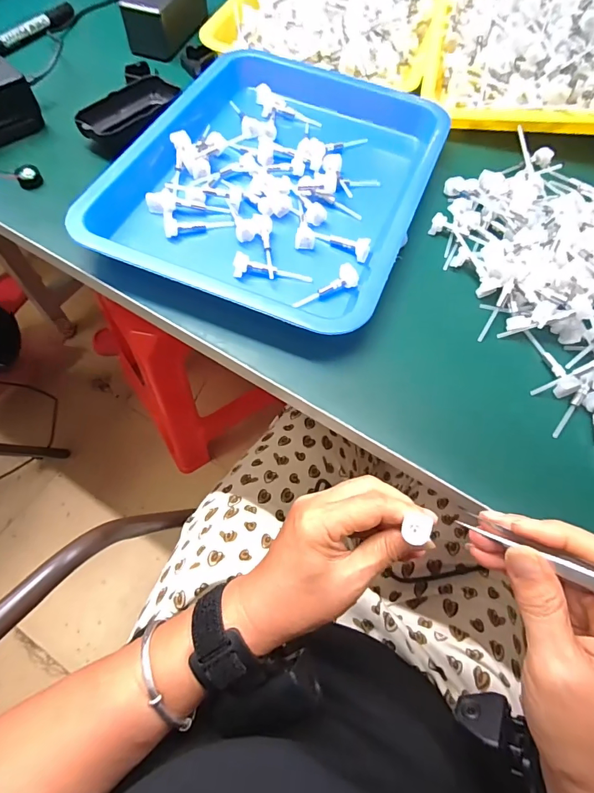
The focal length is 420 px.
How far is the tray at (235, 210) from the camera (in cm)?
40.1
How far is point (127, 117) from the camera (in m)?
0.42
